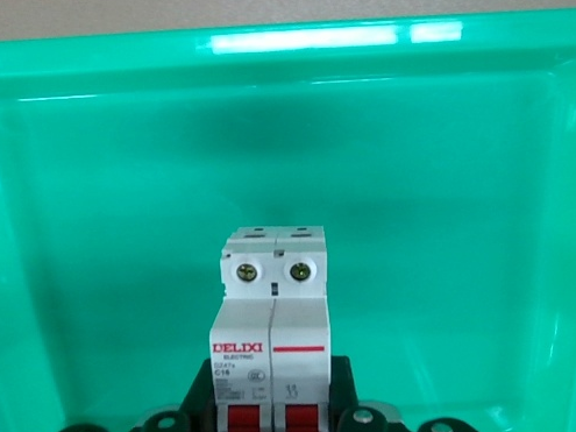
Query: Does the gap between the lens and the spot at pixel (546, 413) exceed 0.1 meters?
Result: Yes
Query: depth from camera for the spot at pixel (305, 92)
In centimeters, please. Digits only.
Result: 21.6
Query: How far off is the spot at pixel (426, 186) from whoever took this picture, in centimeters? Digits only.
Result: 22.8
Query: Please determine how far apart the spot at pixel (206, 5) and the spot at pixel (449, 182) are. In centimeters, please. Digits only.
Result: 14.5
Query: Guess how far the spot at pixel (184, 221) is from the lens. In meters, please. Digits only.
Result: 0.238
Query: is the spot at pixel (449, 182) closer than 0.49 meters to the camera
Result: Yes
